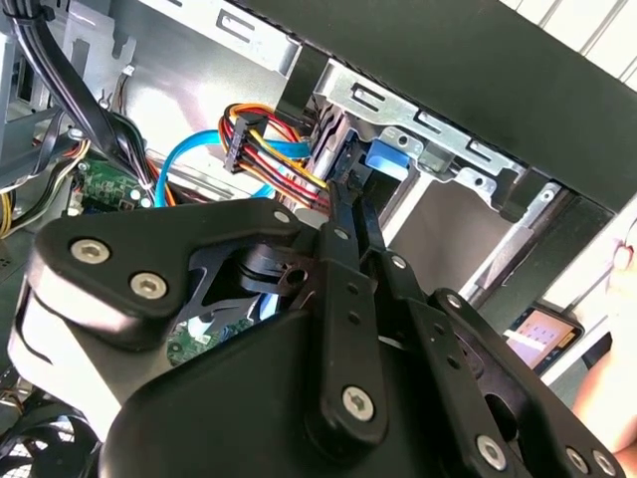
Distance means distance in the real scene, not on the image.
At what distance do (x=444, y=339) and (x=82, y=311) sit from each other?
74 millimetres

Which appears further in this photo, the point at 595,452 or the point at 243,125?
the point at 243,125

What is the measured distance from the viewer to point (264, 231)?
0.341 feet

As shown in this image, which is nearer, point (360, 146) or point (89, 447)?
point (360, 146)

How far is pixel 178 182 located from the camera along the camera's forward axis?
320 millimetres

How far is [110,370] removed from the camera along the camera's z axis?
0.065 meters

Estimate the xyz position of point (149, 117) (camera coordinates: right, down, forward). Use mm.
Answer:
(-128, -91, 299)

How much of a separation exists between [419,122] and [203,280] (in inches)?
3.50

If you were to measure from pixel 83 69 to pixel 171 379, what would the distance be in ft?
0.763

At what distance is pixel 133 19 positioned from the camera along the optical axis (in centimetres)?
26.7

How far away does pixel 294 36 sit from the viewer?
122mm

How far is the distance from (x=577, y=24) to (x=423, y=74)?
22.2 cm

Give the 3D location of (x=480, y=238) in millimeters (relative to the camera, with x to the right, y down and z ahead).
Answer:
(80, 1, 193)

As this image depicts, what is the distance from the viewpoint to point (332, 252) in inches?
4.39

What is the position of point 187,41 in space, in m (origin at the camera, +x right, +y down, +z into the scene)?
(-0.091, -0.137, 0.274)

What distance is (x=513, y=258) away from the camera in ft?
0.523

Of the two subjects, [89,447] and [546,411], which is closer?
[546,411]

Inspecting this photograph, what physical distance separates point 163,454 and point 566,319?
0.430 meters

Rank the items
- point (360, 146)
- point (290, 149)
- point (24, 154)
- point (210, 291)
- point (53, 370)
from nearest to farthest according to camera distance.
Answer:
point (53, 370)
point (210, 291)
point (360, 146)
point (290, 149)
point (24, 154)

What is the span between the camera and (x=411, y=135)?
5.78 inches

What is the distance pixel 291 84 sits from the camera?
5.10 inches

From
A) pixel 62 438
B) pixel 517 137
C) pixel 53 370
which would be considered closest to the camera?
pixel 53 370

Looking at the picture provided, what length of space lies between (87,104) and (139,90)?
0.415ft
